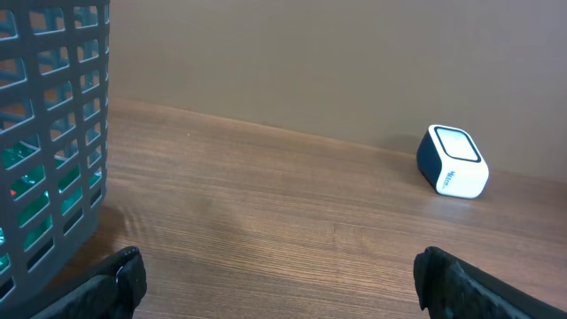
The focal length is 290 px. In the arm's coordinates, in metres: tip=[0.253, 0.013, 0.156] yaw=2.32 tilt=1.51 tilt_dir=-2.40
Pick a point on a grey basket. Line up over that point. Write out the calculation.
Grey basket: pixel (40, 128)
Where the gripper would land: below the image
Gap right in the image ≈ -0.150 m
Gap up in the image ≈ 0.097 m
Image right, in the arm's axes = (cos(yaw), sin(yaw)) = (cos(2.32), sin(2.32)) = (-0.681, 0.732)
Image up, in the arm's axes = (-sin(yaw), cos(yaw)) = (-0.732, -0.681)
Move = gap right · image right + gap up · image up = -0.150 · (-0.681, 0.732) + 0.097 · (-0.732, -0.681) = (0.031, -0.176) m
Target = tip + move = (0.253, 0.013) + (0.031, -0.176) = (0.284, -0.163) m
Length of the move = √(0.031² + (-0.176)²) = 0.179 m
Lined up already (within 0.02 m)? 0.179 ≥ 0.02, so no
